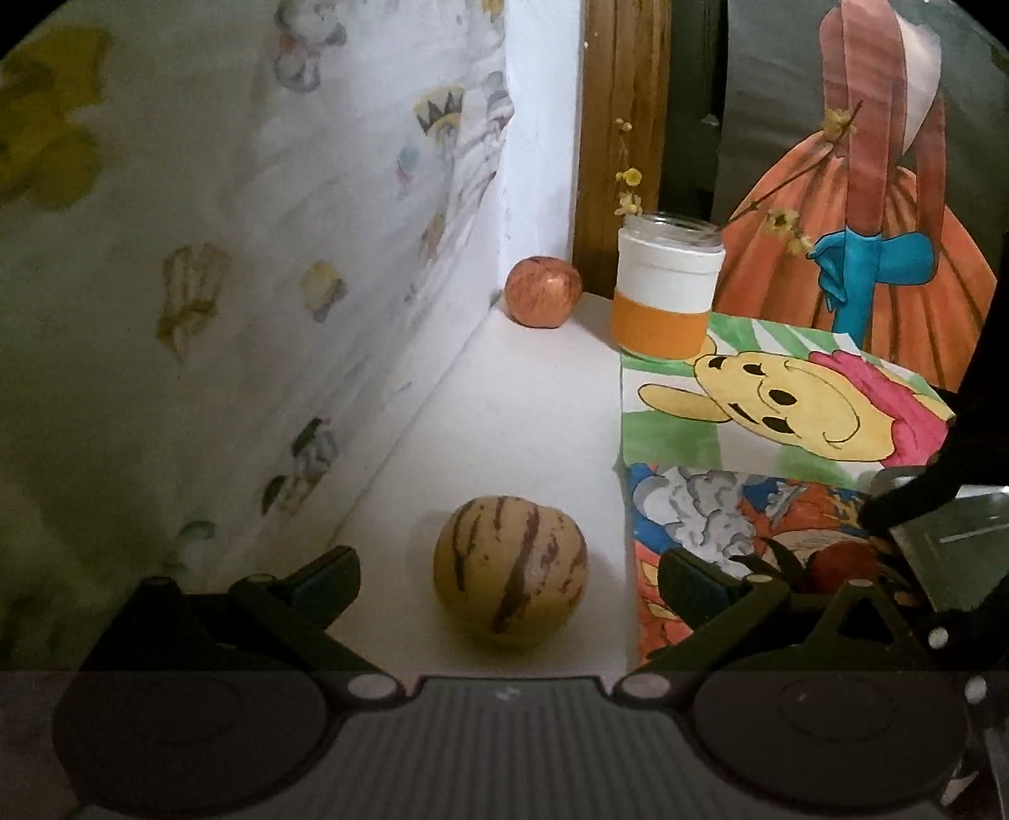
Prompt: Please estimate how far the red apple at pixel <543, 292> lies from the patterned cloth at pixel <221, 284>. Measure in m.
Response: 0.303 m

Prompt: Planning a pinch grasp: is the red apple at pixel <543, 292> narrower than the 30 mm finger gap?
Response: no

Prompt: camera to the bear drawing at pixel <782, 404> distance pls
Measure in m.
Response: 0.309 m

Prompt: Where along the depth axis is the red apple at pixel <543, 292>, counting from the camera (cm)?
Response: 36.0 cm

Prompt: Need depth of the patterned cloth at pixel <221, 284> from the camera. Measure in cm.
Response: 8.1 cm

